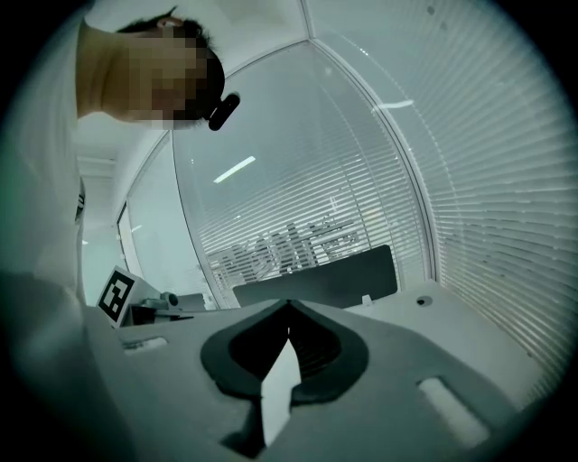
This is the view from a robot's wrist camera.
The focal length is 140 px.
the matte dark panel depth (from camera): 564 millimeters
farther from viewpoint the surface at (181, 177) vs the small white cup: Can't see any small white cup
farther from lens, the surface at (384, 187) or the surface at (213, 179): The surface at (213, 179)
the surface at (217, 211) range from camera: 688 millimeters
